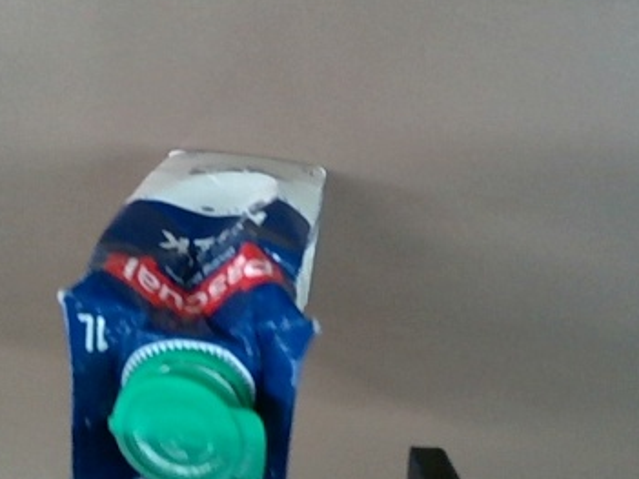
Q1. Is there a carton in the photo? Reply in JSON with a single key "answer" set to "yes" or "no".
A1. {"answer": "yes"}

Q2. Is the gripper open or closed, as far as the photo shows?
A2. Can't tell from this view

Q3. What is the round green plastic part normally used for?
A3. It is used to close the container so the contents don't spill and stay fresh.

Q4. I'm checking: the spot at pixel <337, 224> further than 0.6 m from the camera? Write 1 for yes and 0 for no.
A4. 0

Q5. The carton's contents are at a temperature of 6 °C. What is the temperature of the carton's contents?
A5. 6 °C

